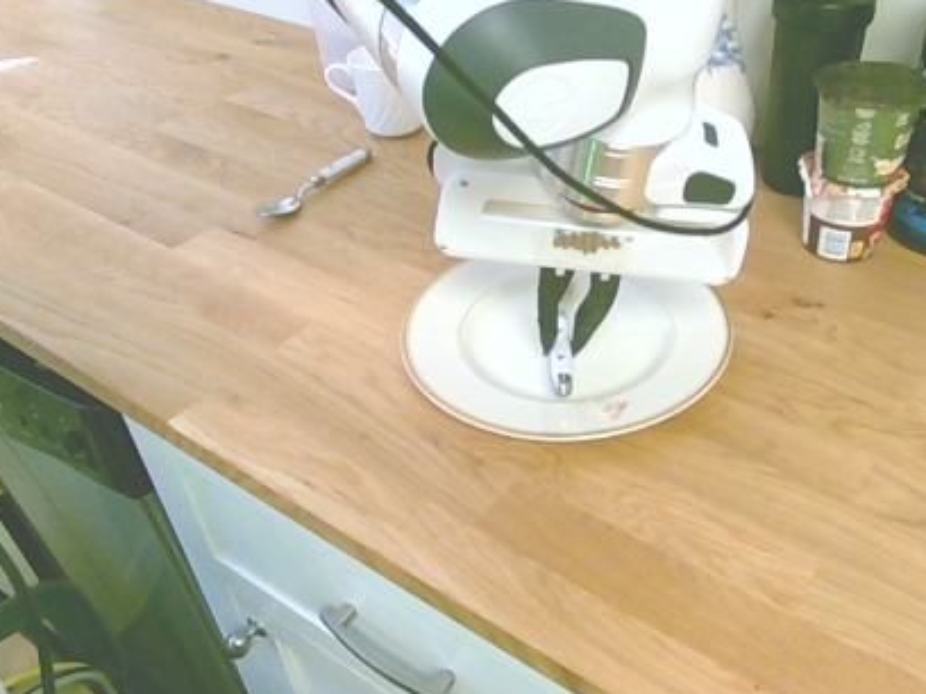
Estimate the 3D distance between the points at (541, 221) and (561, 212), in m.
0.014
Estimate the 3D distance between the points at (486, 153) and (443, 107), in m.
0.032
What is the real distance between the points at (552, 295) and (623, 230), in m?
0.079
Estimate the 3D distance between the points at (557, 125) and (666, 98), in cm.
7.7
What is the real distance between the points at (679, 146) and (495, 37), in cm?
15.3
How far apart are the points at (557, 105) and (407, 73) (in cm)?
6.8
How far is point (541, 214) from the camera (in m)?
0.548
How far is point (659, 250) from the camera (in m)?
0.565
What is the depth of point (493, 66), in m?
0.377
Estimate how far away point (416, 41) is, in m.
0.385
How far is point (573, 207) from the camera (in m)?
0.529
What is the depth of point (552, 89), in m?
0.397
